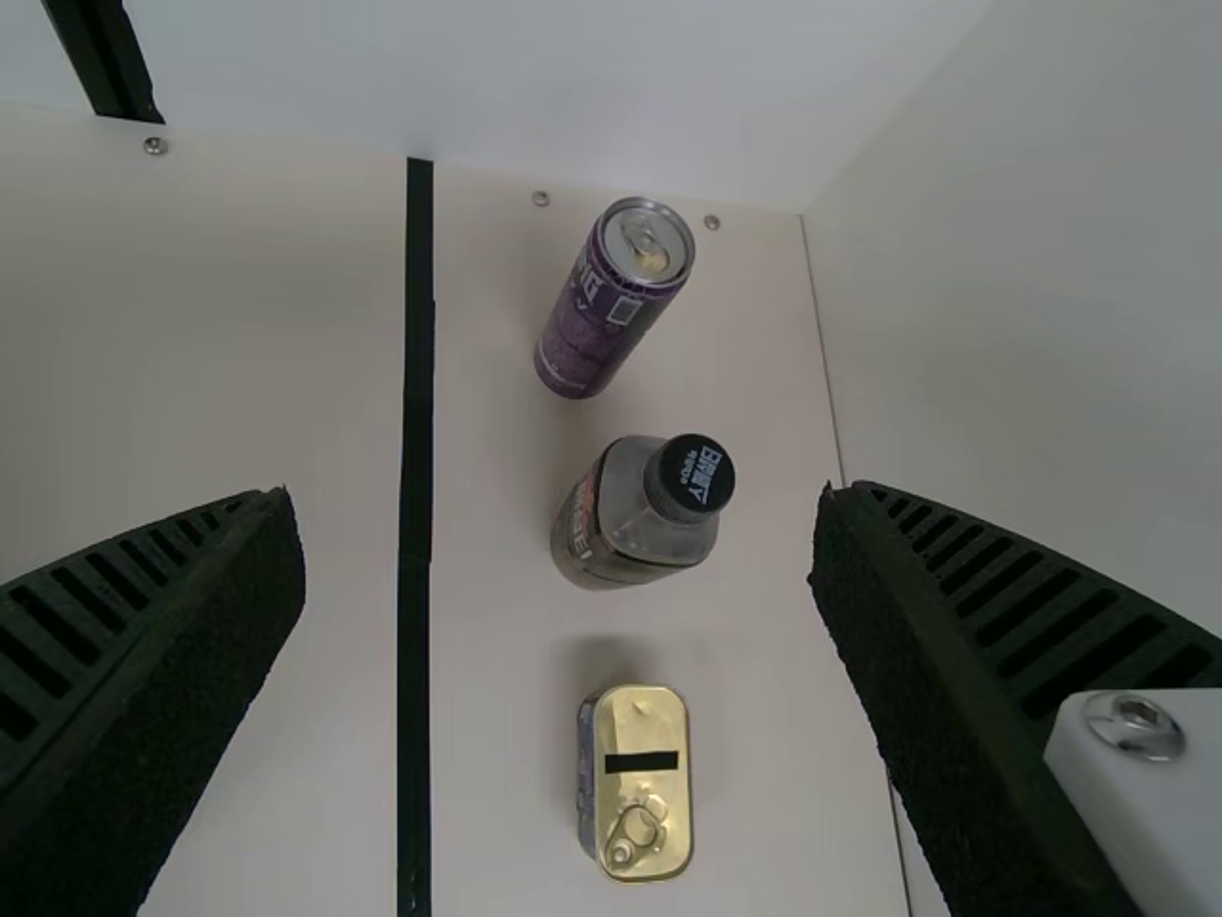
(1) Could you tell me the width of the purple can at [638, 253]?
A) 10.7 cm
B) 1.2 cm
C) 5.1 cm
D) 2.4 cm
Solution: C
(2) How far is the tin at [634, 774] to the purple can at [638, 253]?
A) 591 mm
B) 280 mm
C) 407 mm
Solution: B
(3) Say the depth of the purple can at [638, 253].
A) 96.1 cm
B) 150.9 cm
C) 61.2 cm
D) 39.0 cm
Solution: D
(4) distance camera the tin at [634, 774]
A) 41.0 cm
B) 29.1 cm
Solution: A
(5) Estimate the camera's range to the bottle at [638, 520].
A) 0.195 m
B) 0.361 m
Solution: B
